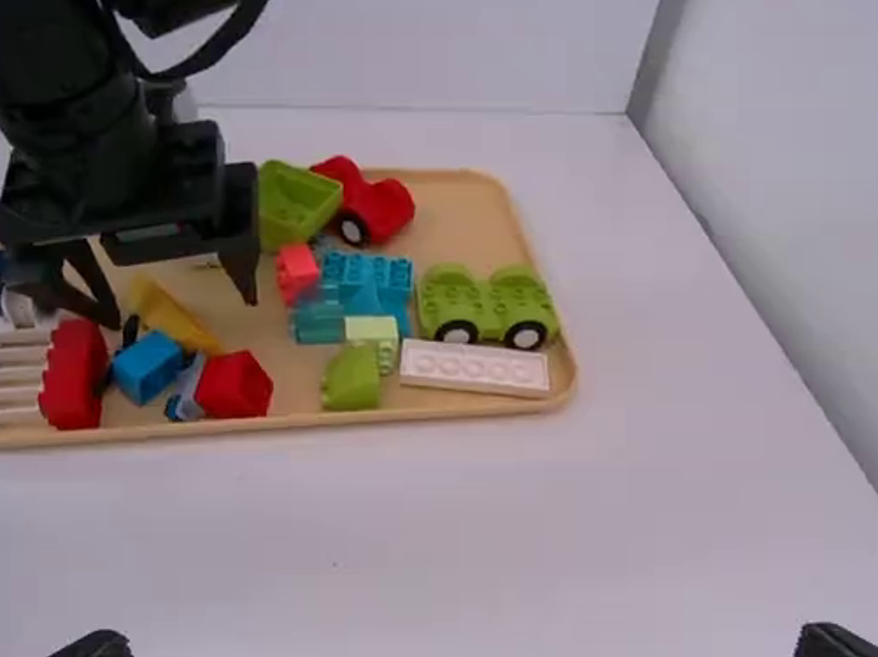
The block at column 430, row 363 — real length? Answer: 95 mm
